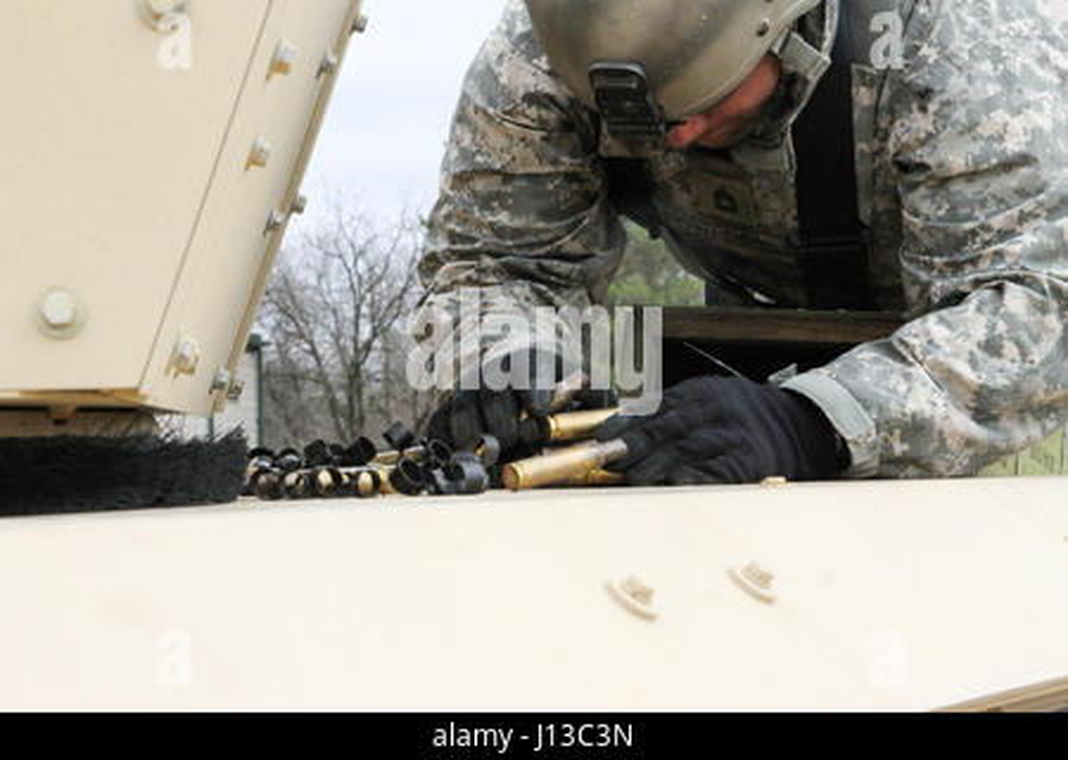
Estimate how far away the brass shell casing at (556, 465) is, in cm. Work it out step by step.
Edges: (501, 479), (626, 451)
True size: about 17.4 cm
Size in the image = sqrt((626 - 501)^2 + (479 - 451)^2) = 128 px
Focal length: about 1410 px
Distance = focal length * true size / size in the image = 1410 * 17.4 / 128 = 191.7 cm
